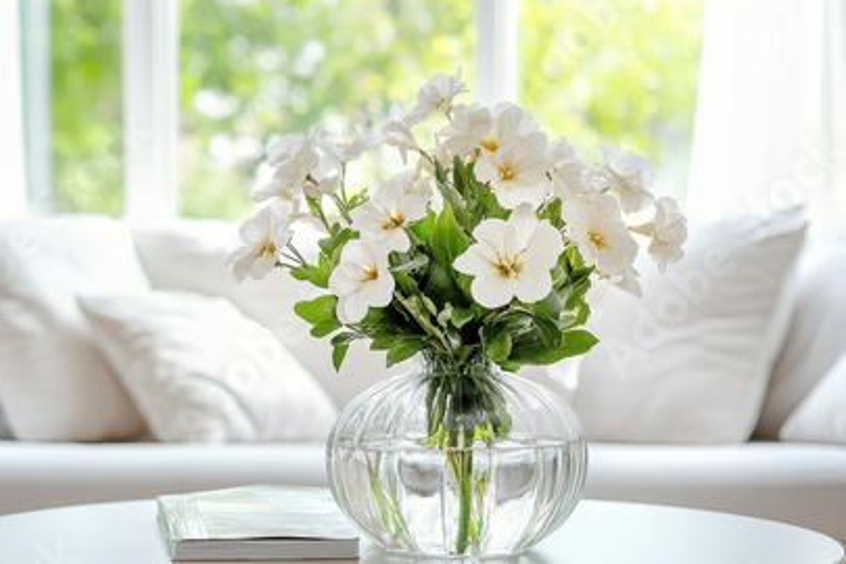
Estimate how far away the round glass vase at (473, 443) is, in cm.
172.4
